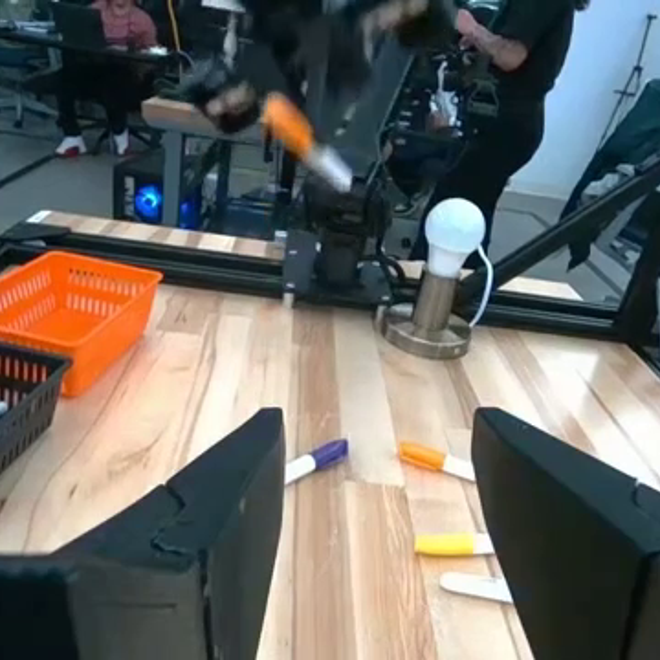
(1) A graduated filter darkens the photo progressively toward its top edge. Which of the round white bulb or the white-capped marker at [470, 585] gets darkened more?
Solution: The round white bulb.
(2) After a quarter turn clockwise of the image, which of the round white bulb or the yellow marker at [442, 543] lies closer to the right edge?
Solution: The round white bulb.
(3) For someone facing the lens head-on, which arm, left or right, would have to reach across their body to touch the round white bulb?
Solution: Right.
